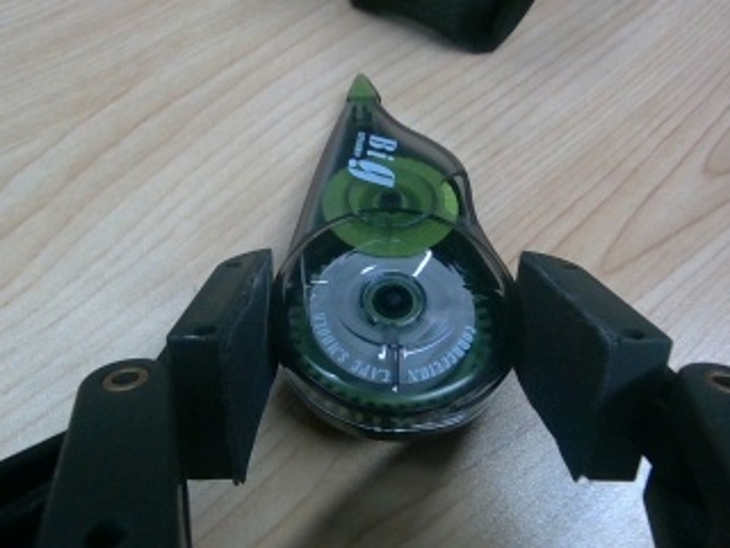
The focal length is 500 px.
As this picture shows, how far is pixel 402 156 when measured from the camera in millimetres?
112

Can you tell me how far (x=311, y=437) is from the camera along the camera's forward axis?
11.0 cm

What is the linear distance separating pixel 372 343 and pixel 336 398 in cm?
1.1

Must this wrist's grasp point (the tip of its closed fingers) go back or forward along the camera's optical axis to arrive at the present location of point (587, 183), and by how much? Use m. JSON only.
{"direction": "forward", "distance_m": 0.029}

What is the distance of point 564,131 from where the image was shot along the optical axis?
15.1cm

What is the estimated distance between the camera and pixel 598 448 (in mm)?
77

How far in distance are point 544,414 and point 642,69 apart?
0.132 m

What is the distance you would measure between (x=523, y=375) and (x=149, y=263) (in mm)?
93

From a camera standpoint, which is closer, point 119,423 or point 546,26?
point 119,423

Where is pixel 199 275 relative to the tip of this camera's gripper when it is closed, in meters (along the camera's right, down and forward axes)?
(-0.048, -0.007, 0.010)

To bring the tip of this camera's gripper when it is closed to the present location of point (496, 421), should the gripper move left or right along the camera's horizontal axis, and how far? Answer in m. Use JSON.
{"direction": "right", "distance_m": 0.024}

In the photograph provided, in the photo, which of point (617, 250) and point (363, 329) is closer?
point (363, 329)

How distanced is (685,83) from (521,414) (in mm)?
125

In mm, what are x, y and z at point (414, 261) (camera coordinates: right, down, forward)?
(9, -2, 91)

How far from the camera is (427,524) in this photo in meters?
0.104

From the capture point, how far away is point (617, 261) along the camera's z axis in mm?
133

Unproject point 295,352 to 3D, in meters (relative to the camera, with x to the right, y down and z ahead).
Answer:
(-0.012, 0.014, 0.088)

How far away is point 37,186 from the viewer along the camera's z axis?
0.133 m

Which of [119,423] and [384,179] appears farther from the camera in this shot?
[384,179]

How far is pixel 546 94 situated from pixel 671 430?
0.388 feet

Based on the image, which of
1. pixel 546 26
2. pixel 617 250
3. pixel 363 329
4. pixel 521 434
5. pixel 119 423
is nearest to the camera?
pixel 119 423

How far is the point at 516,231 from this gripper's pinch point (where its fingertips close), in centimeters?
4.5

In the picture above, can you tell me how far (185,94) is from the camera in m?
0.149

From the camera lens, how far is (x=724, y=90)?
0.530 feet

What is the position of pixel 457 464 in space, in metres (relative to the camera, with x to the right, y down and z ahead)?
(0.020, 0.042, 0.110)

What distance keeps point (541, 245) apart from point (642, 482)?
6.0 centimetres

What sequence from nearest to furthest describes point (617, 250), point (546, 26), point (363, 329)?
point (363, 329) → point (617, 250) → point (546, 26)
